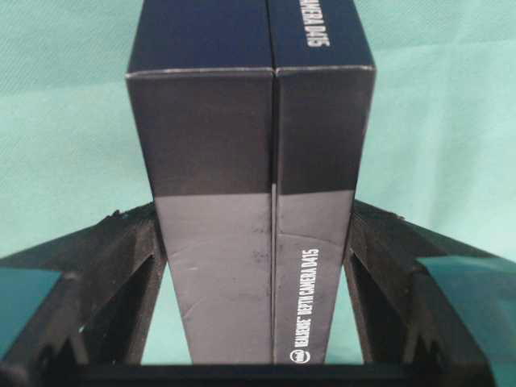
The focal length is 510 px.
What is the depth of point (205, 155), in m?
0.12
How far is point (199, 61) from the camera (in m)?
0.10
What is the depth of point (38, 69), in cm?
22.1
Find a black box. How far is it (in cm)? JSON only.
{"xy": [199, 76], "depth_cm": 10.3}
